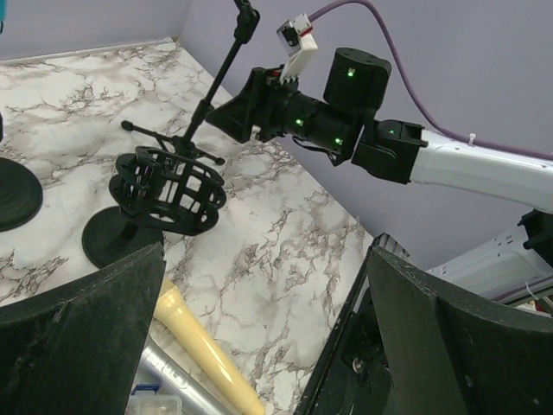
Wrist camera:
The sideways correction needed to align the end effector with the grey microphone located at <156, 363> is 13.7 cm left.
The gripper's remaining advance to be level with the cream microphone located at <171, 311> is 9.8 cm.
The side of the gripper that the cream microphone located at <171, 311> is on is the left.
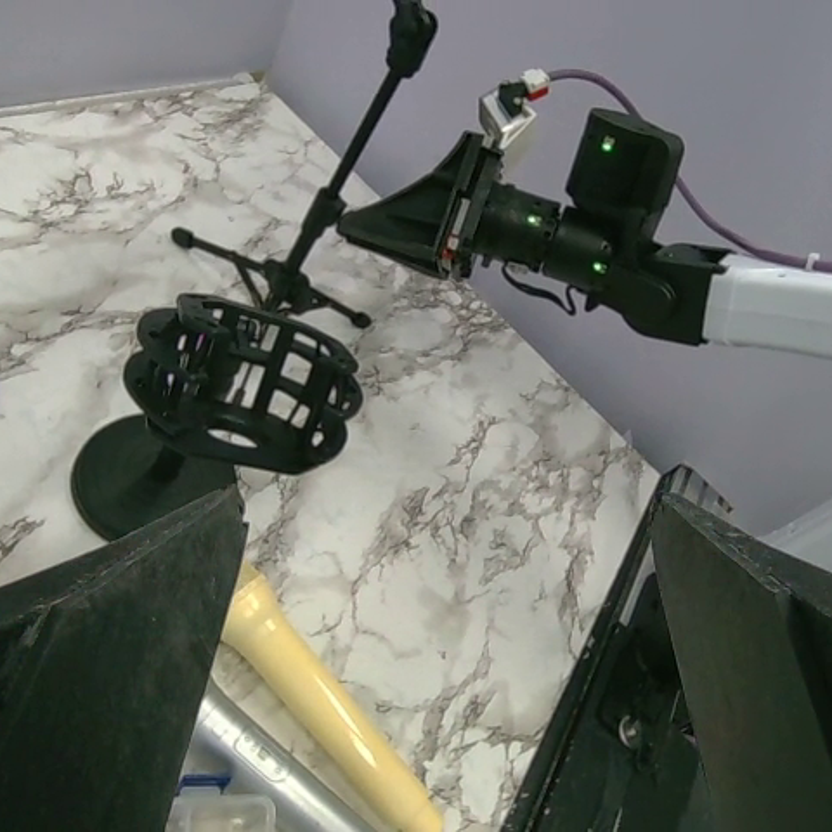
The sideways correction needed to align the end effector with the cream microphone located at <255, 628> is 13.3 cm left.
The gripper's remaining advance to be level with the cream microphone located at <255, 628> is 9.6 cm.
The side of the gripper that the grey microphone located at <264, 770> is on is the left.
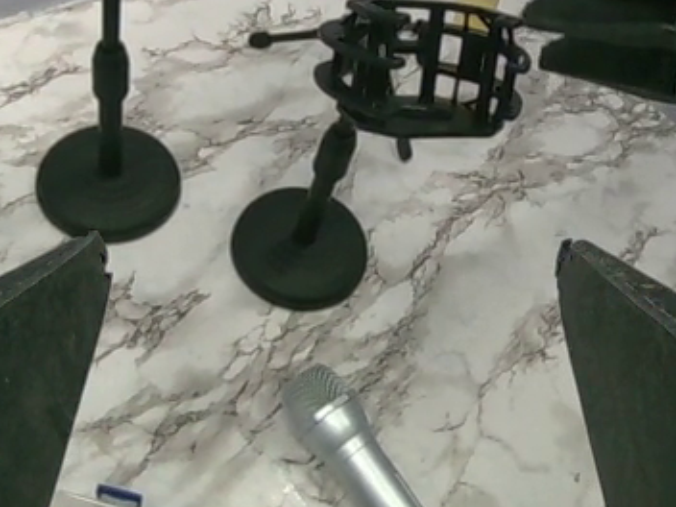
The sideways correction needed to align the end effector with the grey microphone located at <329, 423> is 1.5 cm left.
The gripper's remaining advance to be level with the grey microphone located at <329, 423> is 10.0 cm.
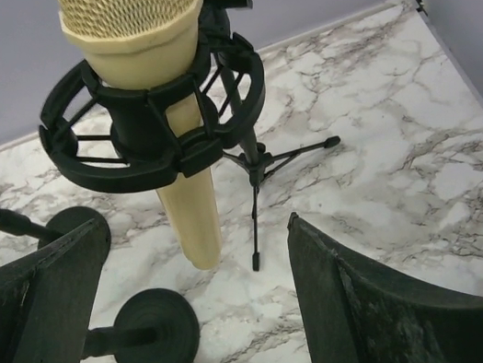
The sideways correction needed to align the end effector with the cream microphone located at <129, 12> is 1.8 cm left.
The gripper's remaining advance to be level with the cream microphone located at <129, 12> is 2.9 cm.
